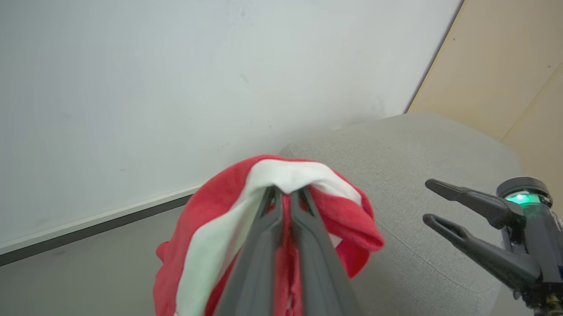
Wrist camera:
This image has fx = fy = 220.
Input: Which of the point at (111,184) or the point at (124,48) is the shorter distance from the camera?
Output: the point at (124,48)
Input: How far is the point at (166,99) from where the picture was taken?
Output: roughly 54.1 centimetres
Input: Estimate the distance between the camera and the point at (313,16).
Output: roughly 68.1 centimetres
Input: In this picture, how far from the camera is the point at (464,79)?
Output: roughly 110.5 centimetres
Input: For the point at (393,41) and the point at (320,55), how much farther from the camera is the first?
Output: roughly 22.9 centimetres
